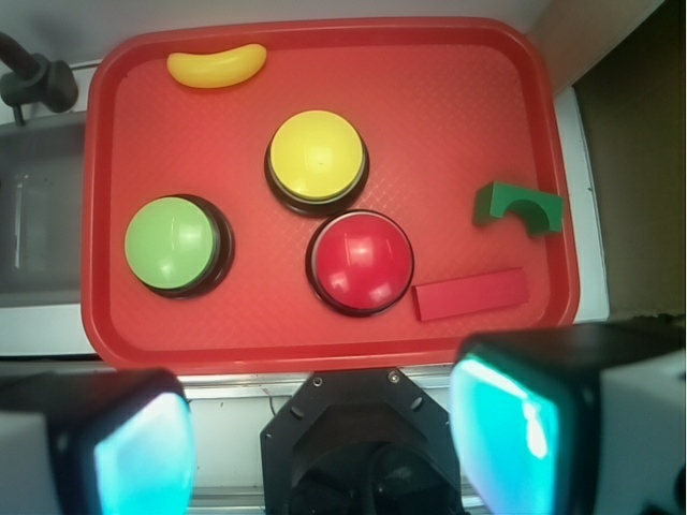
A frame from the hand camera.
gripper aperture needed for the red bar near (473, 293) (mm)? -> Close to 30 millimetres.
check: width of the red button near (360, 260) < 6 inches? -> yes
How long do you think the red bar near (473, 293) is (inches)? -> around 3.8 inches
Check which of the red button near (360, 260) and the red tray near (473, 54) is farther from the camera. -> That would be the red tray.
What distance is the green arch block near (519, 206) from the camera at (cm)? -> The green arch block near (519, 206) sits about 29.0 centimetres away.
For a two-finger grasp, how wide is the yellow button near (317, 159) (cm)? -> Maybe 7.1 centimetres.
